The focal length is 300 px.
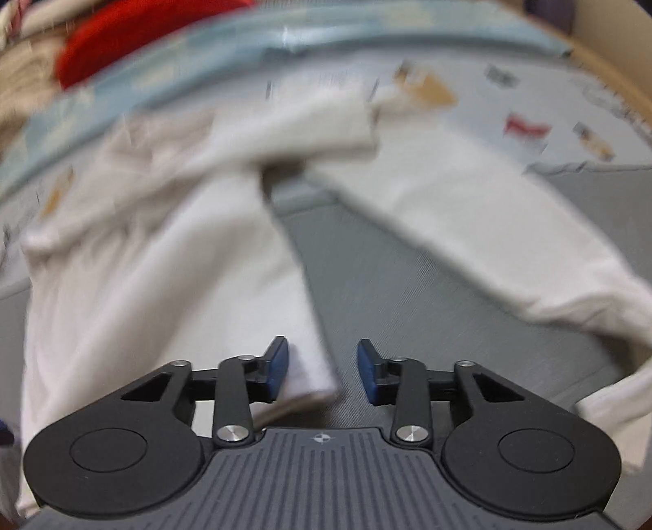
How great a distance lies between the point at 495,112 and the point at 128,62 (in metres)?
0.816

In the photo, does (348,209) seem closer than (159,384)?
No

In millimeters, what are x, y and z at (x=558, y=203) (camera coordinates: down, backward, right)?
(-68, -219, 221)

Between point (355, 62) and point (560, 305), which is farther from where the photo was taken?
point (355, 62)

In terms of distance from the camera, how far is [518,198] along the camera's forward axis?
227 mm

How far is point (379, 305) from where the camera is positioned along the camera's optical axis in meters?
0.197

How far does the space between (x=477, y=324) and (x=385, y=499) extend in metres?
0.166

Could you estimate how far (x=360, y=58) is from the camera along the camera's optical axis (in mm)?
409

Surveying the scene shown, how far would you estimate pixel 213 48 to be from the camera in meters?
0.493

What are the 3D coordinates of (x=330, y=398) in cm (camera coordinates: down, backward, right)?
(7.1, -16.8, 0.4)

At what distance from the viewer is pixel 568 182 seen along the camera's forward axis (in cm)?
23.0

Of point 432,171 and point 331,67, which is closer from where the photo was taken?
point 432,171

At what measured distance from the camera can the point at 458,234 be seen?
0.709 feet

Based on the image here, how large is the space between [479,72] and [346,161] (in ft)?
1.071

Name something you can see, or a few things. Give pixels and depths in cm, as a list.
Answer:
- light blue cloth [228,53]: 46.5 cm

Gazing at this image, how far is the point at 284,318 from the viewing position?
18.0 cm

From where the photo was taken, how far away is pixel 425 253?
8.36 inches

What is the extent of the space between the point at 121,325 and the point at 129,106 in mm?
579
